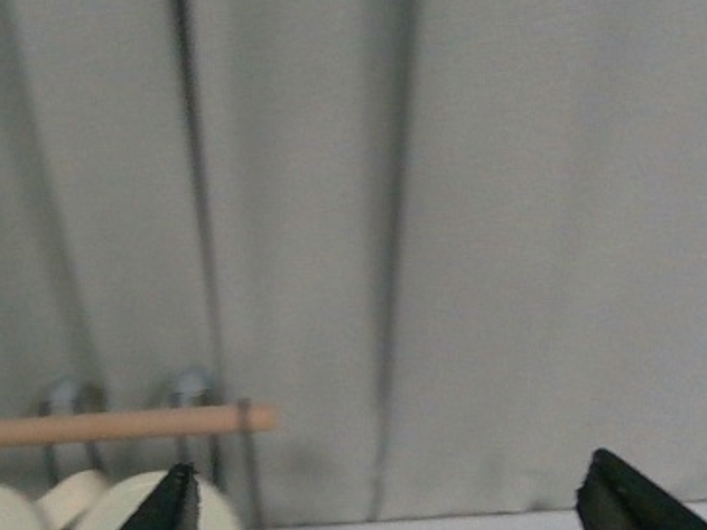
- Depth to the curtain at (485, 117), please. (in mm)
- approx. 350mm
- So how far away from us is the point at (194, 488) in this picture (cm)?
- approx. 9.3cm
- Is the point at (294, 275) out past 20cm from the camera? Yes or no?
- yes
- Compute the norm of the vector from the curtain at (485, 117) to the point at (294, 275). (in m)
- approx. 0.119m
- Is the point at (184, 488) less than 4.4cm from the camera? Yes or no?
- no
